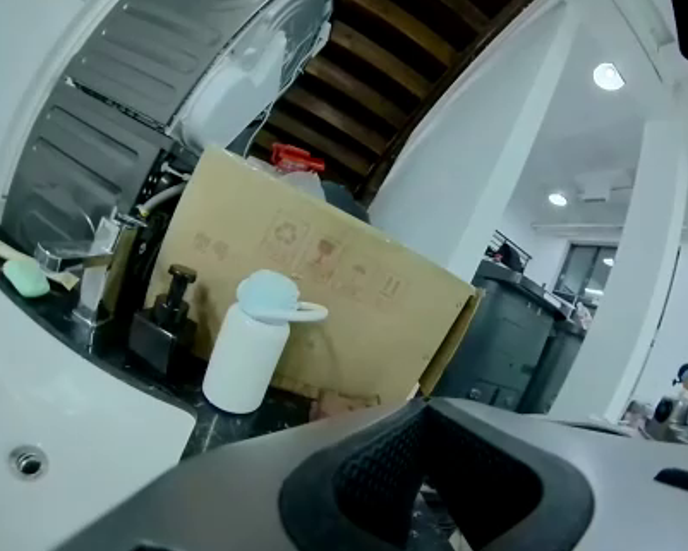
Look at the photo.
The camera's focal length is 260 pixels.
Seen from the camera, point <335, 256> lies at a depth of sixteen inches.
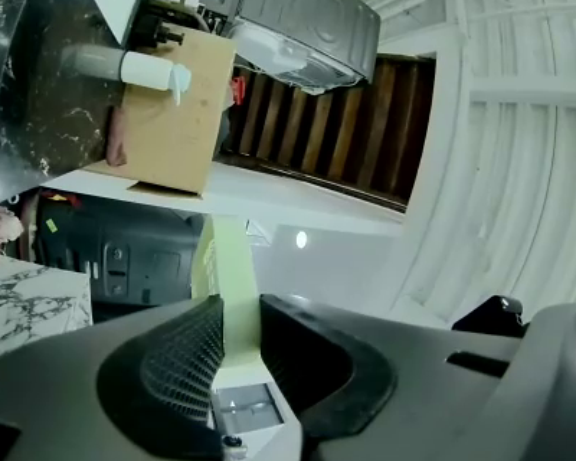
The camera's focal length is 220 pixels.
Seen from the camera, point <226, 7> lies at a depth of twenty-five inches.
